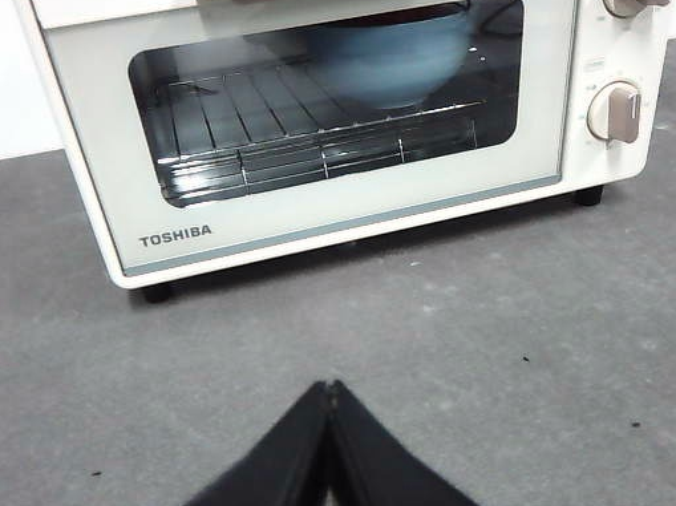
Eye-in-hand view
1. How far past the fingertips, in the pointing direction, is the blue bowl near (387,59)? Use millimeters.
Approximately 260 mm
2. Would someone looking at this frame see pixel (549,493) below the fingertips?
Yes
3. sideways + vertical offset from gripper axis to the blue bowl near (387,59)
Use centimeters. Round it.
Right by 3 cm, up by 7 cm
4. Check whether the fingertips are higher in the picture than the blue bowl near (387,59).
No
